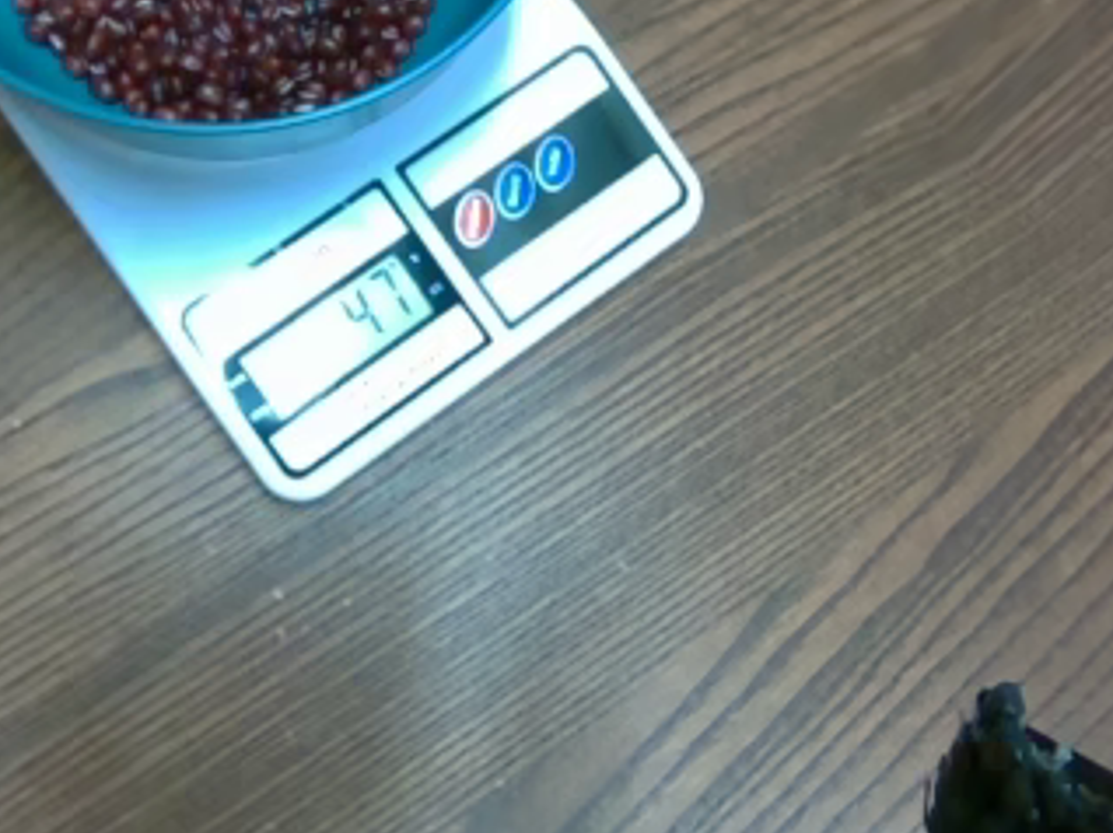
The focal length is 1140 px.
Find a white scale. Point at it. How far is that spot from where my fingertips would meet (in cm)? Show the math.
Where the fingertips would meet: at (404, 770), depth: about 9.5 cm
White scale: at (351, 271), depth: about 31.4 cm
Ahead = object depth - fingertip depth = 31.4 - 9.5 = 21.9 cm
Right of the fingertips: about -1.7 cm
Down from the fingertips: about -6.0 cm
Total distance = sqrt(ahead^2 + right^2 + down^2) = sqrt(21.9^2 + (-1.7)^2 + (-6.0)^2) = 22.8 cm
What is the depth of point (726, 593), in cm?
32.6
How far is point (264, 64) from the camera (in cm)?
29.4
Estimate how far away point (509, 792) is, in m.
0.313
